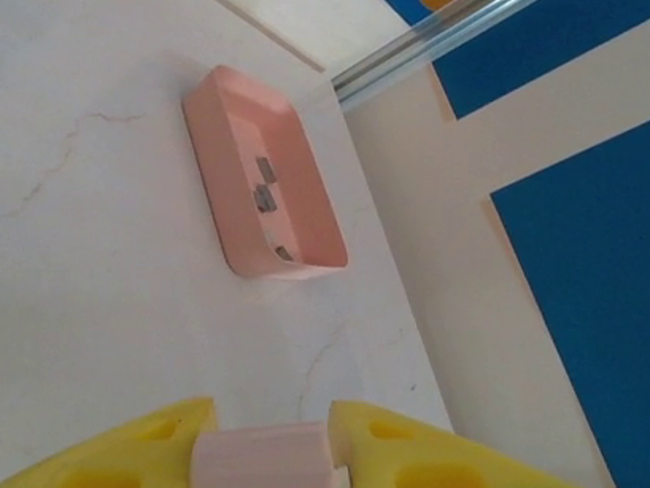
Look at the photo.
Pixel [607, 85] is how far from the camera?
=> roughly 76.5 cm
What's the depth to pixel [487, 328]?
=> roughly 78.9 cm
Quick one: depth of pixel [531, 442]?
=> roughly 74.4 cm
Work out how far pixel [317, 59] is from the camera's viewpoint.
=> roughly 86.9 cm
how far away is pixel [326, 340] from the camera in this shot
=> roughly 56.2 cm
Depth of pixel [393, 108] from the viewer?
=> roughly 90.0 cm
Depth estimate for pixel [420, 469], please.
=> roughly 7.4 cm
